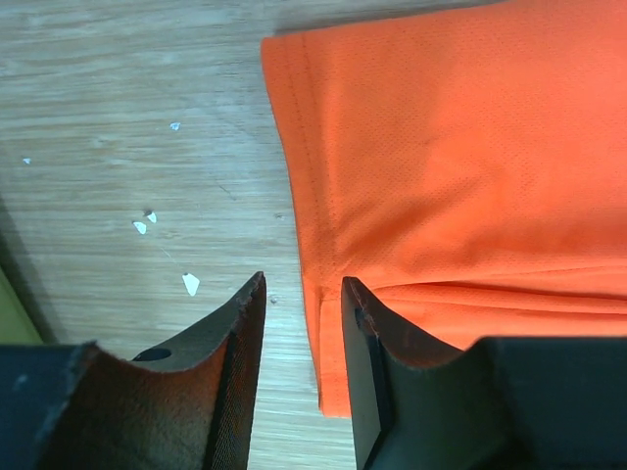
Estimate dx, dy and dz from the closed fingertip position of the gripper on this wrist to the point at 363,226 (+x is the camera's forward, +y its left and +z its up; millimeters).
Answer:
(19, -25, 23)

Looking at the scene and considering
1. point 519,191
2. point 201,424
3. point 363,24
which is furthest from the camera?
point 519,191

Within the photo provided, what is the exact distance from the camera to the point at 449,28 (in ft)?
0.419

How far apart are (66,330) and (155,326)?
0.226ft

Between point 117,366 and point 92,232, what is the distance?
0.192 m

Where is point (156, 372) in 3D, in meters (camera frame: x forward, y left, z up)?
(0.042, 0.017, -0.015)

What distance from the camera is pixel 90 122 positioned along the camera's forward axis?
167mm

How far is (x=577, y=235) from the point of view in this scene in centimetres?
15.7

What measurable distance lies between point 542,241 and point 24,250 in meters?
0.268

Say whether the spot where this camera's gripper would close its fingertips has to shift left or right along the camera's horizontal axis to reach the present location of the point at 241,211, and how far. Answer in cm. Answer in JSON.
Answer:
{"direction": "left", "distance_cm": 3.1}

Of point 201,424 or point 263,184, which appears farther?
point 263,184

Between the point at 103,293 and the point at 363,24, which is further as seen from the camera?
the point at 103,293

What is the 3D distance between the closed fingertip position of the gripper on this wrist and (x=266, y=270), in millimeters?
57

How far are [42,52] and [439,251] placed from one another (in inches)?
7.19

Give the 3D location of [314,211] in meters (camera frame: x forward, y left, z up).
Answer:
(0.169, 0.000, 0.011)

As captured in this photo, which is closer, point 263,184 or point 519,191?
point 519,191

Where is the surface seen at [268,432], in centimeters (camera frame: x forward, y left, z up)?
(29.4, 3.5, -15.0)

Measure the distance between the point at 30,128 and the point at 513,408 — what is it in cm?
21.3

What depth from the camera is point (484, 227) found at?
6.36 inches

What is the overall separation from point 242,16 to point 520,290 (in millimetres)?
170

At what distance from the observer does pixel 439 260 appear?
167mm

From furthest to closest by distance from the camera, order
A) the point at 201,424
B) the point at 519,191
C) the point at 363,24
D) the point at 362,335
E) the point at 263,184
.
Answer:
the point at 263,184 → the point at 519,191 → the point at 363,24 → the point at 362,335 → the point at 201,424

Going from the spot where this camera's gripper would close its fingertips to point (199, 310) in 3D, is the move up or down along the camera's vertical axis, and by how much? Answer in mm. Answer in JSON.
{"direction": "down", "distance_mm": 25}

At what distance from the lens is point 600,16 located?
120mm

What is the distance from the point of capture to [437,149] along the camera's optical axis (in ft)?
0.490

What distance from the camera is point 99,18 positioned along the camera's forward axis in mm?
142

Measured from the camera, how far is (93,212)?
196mm
